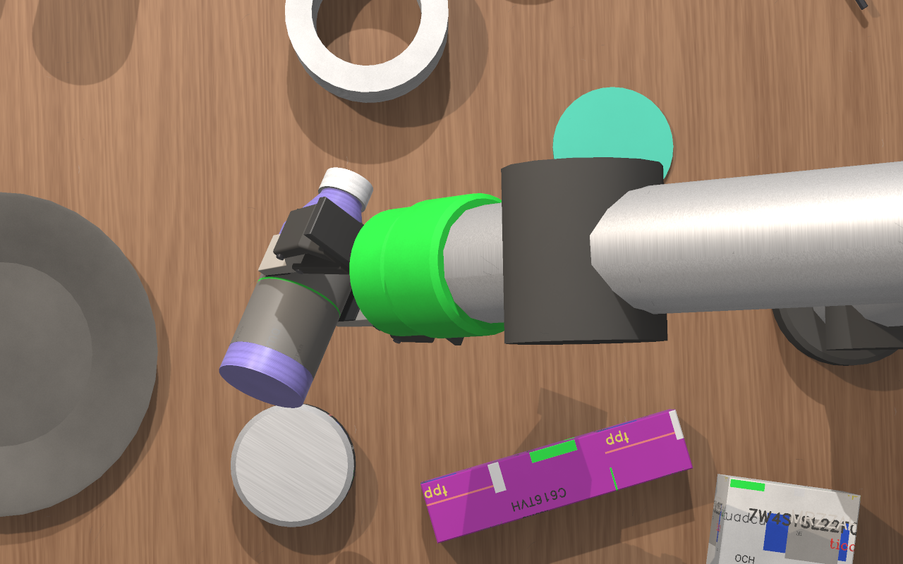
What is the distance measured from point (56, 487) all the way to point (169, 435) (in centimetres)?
8.6

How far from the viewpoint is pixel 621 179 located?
2.912 feet

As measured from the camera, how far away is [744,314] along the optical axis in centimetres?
133.3

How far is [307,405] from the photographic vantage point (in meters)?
1.297

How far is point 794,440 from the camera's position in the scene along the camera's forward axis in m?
1.327

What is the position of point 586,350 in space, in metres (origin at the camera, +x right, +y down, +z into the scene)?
(0.096, 0.048, 1.331)

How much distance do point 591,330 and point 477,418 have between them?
0.456 meters

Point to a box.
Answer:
[556,475]

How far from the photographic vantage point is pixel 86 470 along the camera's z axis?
1308mm

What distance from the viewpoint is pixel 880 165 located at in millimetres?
814

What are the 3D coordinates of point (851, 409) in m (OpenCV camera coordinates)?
(0.282, 0.090, 1.329)

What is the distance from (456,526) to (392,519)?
0.057 m

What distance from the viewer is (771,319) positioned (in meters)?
1.332

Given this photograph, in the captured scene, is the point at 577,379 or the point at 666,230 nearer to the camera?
the point at 666,230

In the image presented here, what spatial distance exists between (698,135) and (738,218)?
51.5 centimetres

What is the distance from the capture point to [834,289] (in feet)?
2.674

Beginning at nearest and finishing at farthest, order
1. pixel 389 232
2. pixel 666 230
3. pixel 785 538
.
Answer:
pixel 666 230 < pixel 389 232 < pixel 785 538
